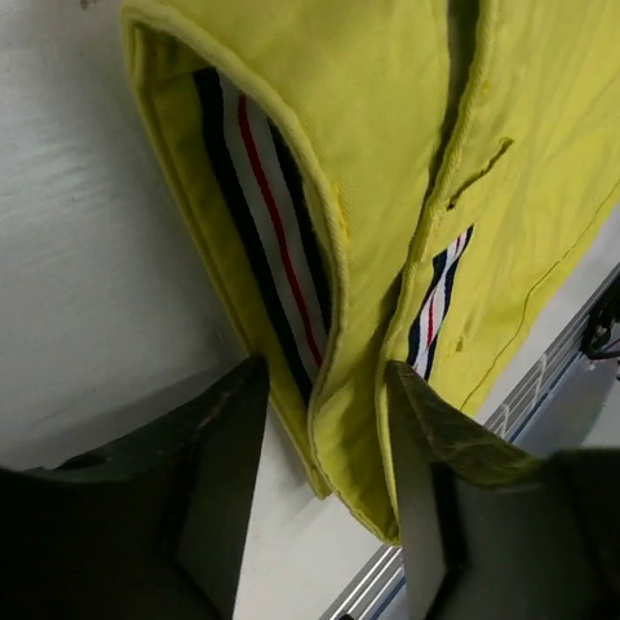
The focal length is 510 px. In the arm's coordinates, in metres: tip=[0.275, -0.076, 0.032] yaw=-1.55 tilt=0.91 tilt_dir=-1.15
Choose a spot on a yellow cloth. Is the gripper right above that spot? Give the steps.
Yellow cloth: at (579, 89)
Where the gripper would land: (325, 371)
Offset right in the picture ≈ 0.164 m
Offset up in the picture ≈ 0.058 m
Picture right, in the arm's axes = (cos(yaw), sin(yaw)) = (cos(-1.55), sin(-1.55)) = (0.021, -1.000)
Picture up, in the arm's axes = (-sin(yaw), cos(yaw)) = (1.000, 0.021)
Move = offset right × picture right + offset up × picture up = 0.164 × (0.021, -1.000) + 0.058 × (1.000, 0.021) = (0.061, -0.163) m
Goal = tip + move = (0.275, -0.076) + (0.061, -0.163) = (0.336, -0.239) m
Distance to move = √(0.061² + (-0.163)²) = 0.174 m
Lined up (within 0.02 m)? 0.174 ≥ 0.02, so no
